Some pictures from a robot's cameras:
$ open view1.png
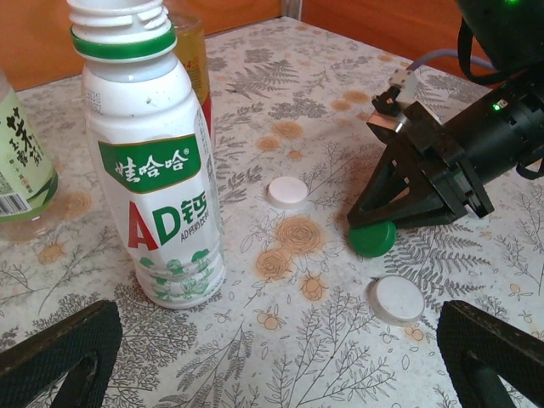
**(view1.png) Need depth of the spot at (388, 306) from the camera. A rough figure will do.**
I'd say 246 mm.

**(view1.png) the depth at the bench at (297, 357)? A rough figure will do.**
Its depth is about 228 mm.

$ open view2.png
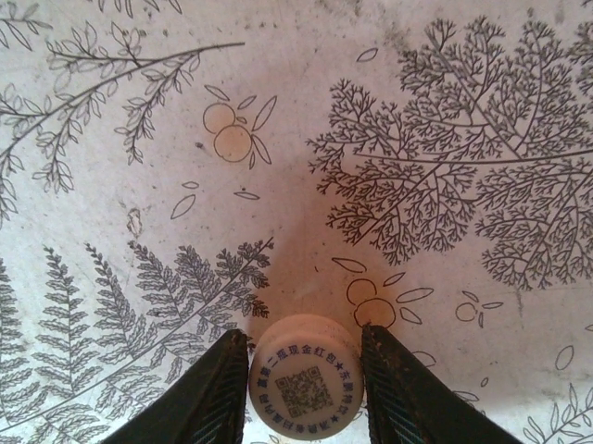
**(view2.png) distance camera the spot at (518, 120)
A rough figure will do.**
90 mm from the camera.

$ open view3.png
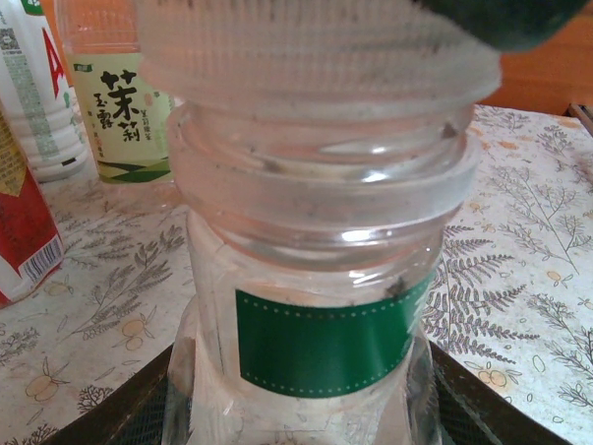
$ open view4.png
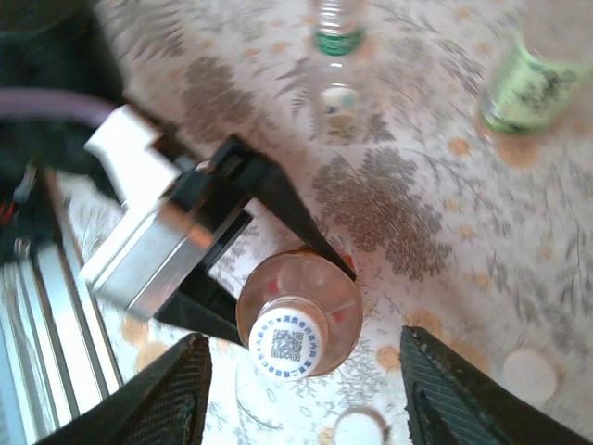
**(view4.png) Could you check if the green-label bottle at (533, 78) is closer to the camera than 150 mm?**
No.

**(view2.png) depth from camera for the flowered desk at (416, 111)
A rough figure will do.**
Somewhere near 91 mm.

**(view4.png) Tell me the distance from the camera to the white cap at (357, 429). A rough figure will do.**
It's about 286 mm away.

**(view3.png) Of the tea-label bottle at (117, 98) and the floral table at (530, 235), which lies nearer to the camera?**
The tea-label bottle is the nearer one.

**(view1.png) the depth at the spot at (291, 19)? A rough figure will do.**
746 mm, roughly.

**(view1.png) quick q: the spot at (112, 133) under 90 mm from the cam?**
No.

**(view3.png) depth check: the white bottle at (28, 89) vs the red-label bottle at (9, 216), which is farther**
I think the white bottle.

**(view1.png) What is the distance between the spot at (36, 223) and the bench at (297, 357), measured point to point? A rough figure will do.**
Straight line: 238 mm.

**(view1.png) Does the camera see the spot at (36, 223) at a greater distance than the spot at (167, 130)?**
Yes.

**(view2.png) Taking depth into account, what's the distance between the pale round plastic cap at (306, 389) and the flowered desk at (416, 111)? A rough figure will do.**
That's roughly 75 mm.

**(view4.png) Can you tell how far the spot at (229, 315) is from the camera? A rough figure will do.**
It's 198 mm away.

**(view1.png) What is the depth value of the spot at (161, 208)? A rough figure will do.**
Depth: 171 mm.

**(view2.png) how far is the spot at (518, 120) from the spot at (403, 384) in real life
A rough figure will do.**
Roughly 71 mm.

